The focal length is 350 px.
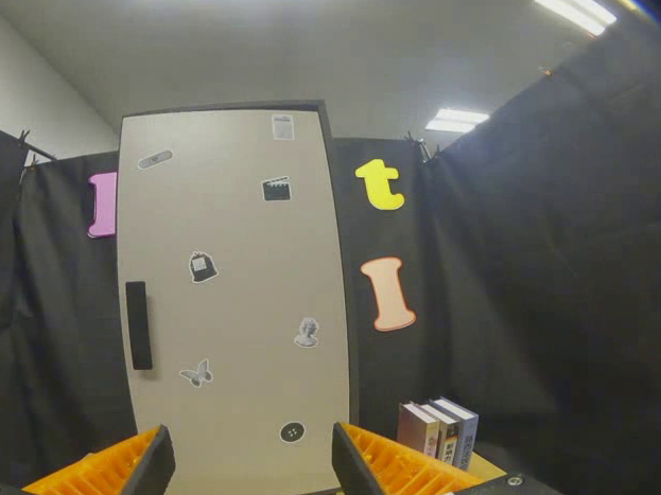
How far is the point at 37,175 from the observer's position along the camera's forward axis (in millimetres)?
1056

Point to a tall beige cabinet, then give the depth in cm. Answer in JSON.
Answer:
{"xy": [236, 301], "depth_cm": 44.8}

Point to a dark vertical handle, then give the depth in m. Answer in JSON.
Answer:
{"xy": [139, 325], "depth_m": 0.392}

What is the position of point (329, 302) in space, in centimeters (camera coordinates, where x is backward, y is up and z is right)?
(-48.7, -8.9, 0.0)

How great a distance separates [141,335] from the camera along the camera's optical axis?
390 millimetres

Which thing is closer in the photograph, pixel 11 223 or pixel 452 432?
pixel 452 432

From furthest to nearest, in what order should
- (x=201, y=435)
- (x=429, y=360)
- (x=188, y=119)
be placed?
(x=429, y=360) > (x=188, y=119) > (x=201, y=435)

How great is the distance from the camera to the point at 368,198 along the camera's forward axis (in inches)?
55.23

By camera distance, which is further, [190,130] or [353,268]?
[353,268]

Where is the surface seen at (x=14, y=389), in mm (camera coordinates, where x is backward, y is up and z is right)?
(-673, -509, -993)

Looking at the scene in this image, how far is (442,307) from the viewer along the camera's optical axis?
1282mm

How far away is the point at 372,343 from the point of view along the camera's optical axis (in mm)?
1209

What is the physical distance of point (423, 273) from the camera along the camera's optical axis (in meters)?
1.332

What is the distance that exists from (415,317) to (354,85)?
2.284m

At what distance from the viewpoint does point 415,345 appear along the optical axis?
4.051ft

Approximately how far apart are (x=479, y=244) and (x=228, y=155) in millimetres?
1010

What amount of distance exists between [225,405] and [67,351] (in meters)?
0.838

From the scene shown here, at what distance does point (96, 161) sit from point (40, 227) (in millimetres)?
426

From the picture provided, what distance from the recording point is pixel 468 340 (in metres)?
1.168
